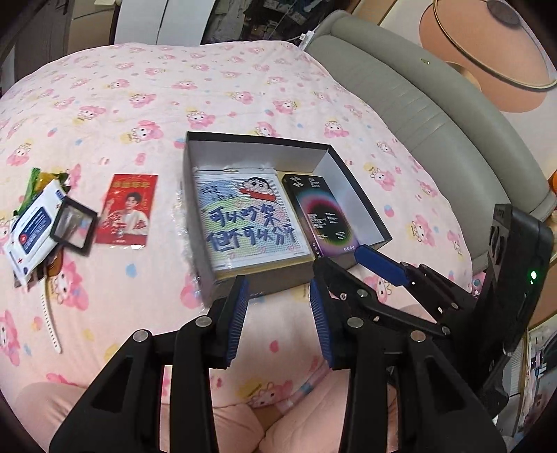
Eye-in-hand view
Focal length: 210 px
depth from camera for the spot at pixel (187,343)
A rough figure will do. roughly 6 cm
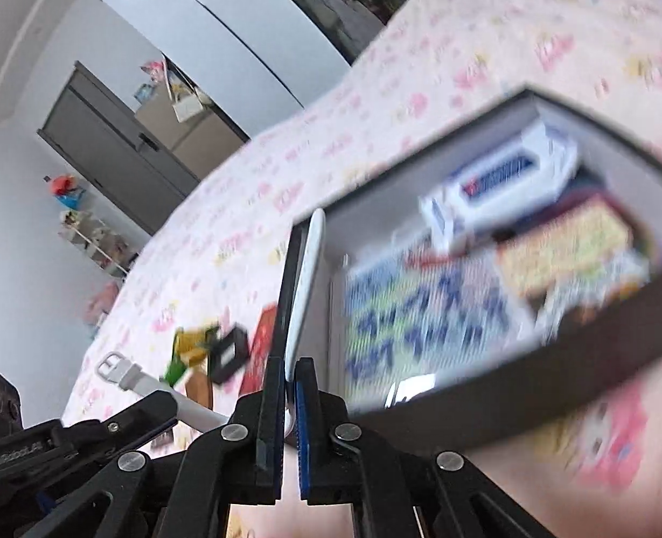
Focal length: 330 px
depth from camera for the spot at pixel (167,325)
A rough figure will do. roughly 63 cm
